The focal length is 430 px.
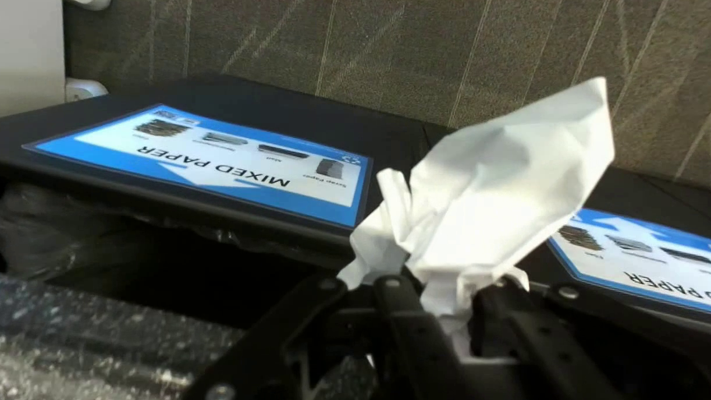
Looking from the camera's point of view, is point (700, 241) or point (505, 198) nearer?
point (505, 198)

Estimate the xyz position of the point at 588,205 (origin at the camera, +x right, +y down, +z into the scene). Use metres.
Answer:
(0.325, 0.007, 0.597)

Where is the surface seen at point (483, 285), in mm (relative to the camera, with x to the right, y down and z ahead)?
(38, 25, 128)

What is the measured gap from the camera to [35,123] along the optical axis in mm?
409

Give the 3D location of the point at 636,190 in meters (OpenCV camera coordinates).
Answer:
(0.506, -0.018, 0.769)

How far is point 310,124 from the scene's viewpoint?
0.658 metres

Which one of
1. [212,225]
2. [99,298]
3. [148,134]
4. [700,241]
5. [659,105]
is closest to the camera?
[99,298]

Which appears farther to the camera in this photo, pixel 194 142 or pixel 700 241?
pixel 700 241

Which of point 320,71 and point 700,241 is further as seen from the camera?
point 320,71

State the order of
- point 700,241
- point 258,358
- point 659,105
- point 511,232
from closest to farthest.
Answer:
point 258,358 < point 511,232 < point 700,241 < point 659,105

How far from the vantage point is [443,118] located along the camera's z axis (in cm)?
94.7

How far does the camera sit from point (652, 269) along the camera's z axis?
430mm

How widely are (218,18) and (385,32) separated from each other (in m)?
0.356

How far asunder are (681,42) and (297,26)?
76.9 cm

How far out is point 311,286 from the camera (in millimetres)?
122

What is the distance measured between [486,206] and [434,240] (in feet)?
0.063

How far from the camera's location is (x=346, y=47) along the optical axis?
0.909 meters

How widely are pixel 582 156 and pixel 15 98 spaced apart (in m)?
1.029

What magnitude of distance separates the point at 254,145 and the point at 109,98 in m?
0.208

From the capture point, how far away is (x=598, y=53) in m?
0.869

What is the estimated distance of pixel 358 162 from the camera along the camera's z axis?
0.530m

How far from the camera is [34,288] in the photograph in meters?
0.197

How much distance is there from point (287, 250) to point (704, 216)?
27.70 inches
